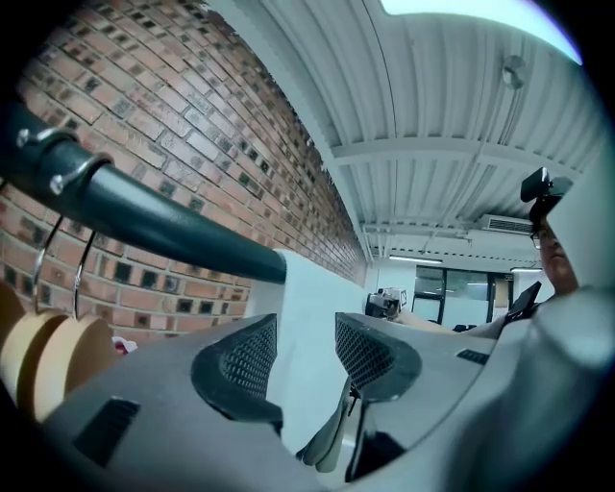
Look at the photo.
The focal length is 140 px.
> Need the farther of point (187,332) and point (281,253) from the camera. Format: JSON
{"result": "point (187,332)"}
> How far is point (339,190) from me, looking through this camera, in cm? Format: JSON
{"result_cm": 144.7}
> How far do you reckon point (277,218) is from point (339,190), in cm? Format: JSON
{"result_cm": 99.4}
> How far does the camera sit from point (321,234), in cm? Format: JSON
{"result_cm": 114.9}
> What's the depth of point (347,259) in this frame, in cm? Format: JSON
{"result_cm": 194.2}
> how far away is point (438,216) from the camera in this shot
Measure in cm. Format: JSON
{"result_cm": 185.4}
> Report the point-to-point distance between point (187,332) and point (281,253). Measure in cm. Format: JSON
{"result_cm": 51.8}
